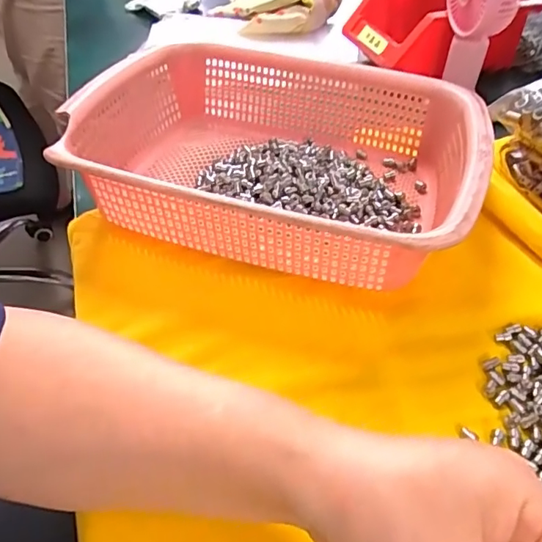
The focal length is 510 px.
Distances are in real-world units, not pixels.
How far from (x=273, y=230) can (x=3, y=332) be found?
158 mm

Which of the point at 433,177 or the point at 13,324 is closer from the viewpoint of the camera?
the point at 13,324

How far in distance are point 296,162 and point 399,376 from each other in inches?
7.75

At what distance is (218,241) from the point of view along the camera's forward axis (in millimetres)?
346

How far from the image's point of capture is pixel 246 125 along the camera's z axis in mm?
490

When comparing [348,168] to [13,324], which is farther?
[348,168]

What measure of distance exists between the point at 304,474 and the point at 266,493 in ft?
0.071

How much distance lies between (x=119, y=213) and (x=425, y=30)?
366mm

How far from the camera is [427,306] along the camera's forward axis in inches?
13.63

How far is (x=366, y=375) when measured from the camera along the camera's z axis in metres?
0.313

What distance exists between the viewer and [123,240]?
382mm

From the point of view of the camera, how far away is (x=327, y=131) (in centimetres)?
47.5

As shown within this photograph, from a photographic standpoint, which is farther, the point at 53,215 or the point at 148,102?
the point at 53,215

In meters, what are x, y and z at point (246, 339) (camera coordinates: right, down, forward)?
(-0.016, 0.043, 0.324)

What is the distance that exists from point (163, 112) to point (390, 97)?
20.4 cm

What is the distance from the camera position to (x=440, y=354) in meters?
0.324

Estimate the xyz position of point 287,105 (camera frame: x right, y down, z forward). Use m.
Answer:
(0.015, -0.155, 0.478)

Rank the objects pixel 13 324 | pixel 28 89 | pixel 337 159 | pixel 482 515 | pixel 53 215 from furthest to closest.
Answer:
pixel 53 215 > pixel 28 89 > pixel 337 159 > pixel 13 324 > pixel 482 515

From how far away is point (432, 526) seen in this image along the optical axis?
164mm

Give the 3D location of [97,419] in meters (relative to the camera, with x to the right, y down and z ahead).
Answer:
(-0.074, 0.064, 0.219)

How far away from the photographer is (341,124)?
1.527ft

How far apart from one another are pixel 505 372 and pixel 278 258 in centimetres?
15.9

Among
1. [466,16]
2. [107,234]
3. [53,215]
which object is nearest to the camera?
[107,234]
